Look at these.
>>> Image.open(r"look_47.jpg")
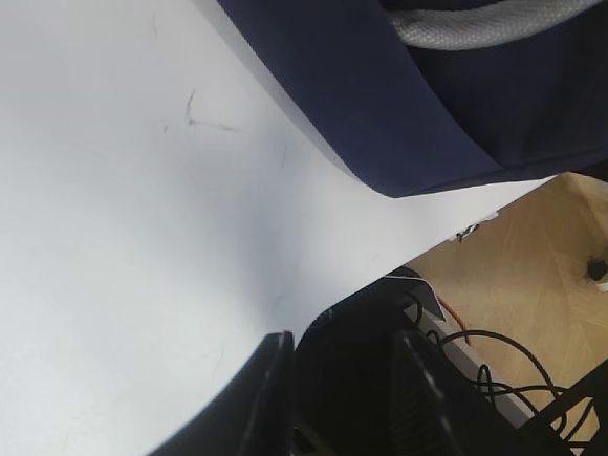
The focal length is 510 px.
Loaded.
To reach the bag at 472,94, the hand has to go right.
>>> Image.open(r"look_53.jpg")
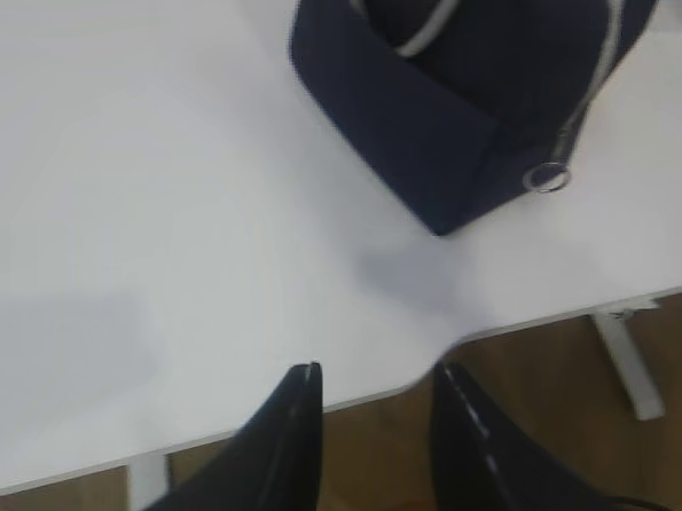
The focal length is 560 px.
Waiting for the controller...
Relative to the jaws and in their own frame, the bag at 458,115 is fifty-two millimetres right, thirty millimetres up and two hundred forty-nine millimetres forward.
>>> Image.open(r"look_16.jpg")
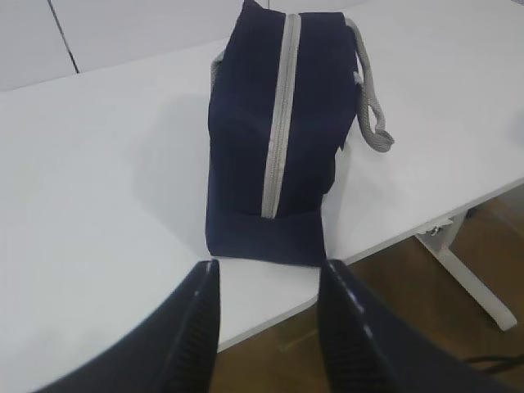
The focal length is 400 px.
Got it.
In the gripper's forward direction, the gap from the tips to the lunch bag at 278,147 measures two hundred twenty-three millimetres.
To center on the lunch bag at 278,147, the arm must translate right.
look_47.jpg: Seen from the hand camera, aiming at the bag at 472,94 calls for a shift up.
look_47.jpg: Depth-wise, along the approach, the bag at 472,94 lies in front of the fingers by one hundred thirty-nine millimetres.
